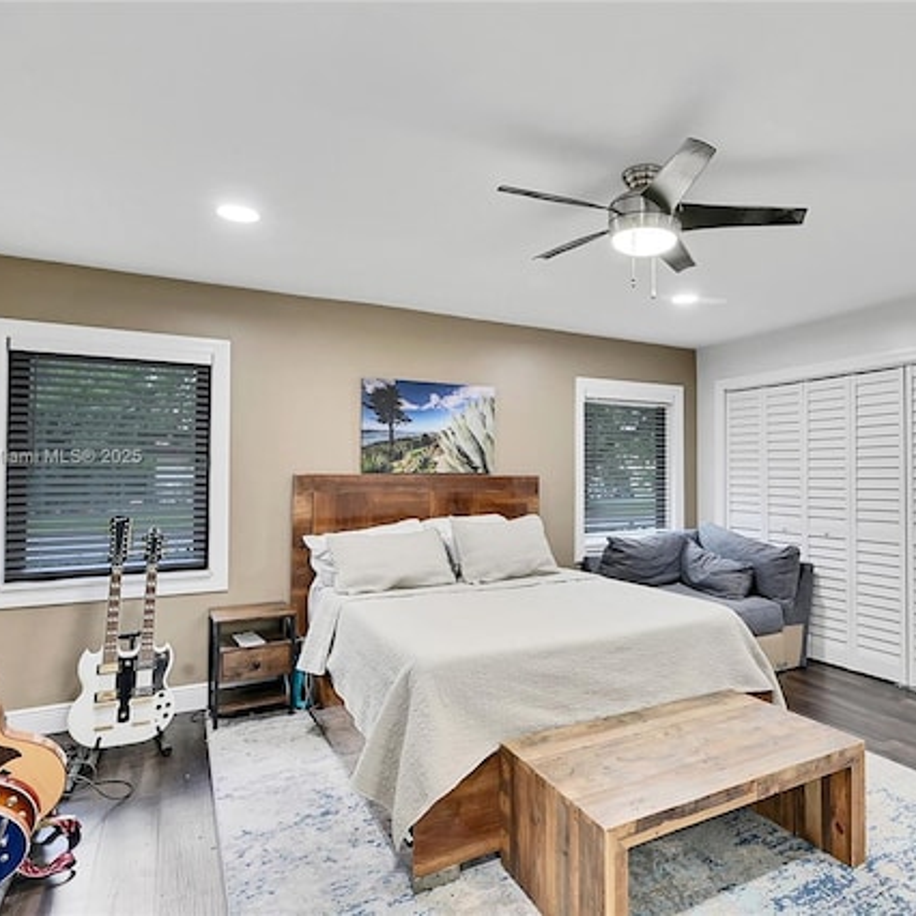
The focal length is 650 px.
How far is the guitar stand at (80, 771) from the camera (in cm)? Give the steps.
Edges: (82, 744), (68, 799)
Real size ≈ 26.8 cm
Apparent size = √((82 − 68)² + (799 − 744)²) = 57 px
Depth = focal length × real size / apparent size = 650 × 26.8 / 57 = 305.6 cm
